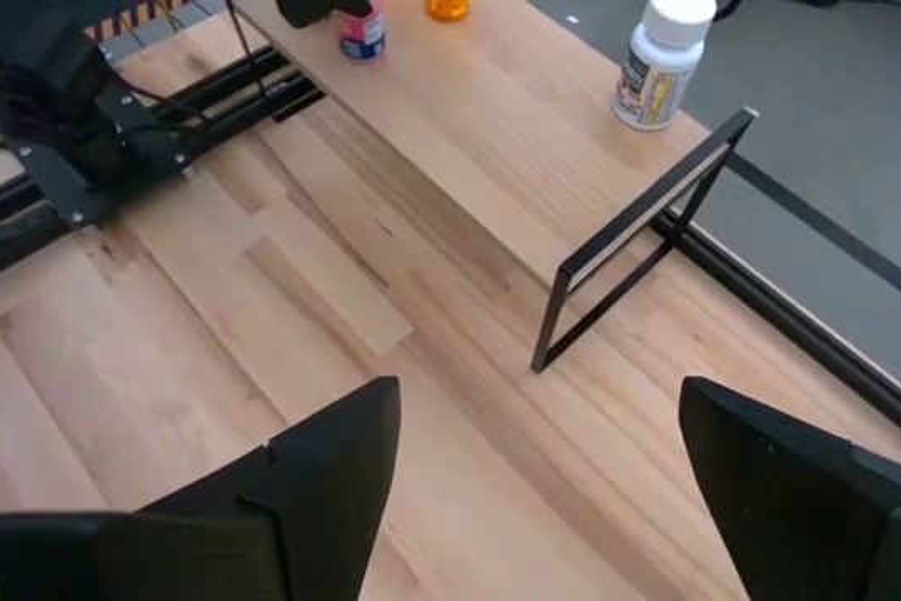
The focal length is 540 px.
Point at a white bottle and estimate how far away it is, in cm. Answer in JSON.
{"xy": [668, 44], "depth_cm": 36.3}
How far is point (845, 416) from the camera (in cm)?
48.7
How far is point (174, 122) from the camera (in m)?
0.574
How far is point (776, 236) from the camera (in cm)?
157.8
